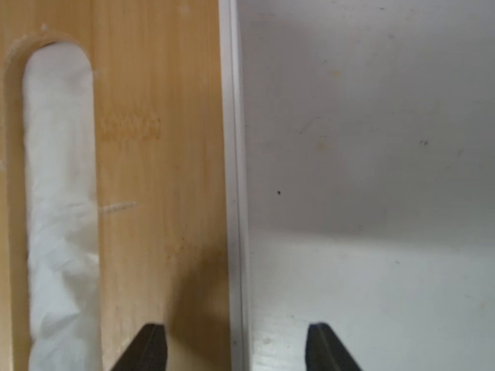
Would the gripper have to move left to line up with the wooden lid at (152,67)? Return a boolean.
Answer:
True
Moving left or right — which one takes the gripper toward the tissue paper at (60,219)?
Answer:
Left.
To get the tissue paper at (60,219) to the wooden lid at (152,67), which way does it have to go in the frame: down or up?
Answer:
Up.
